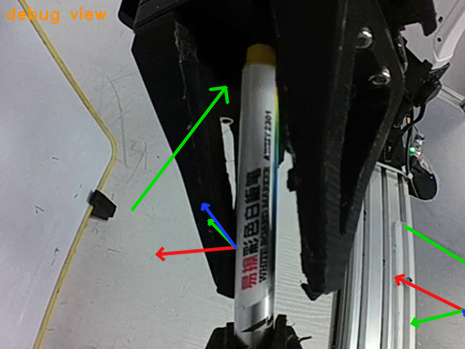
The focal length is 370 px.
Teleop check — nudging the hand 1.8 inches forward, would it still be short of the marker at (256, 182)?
no
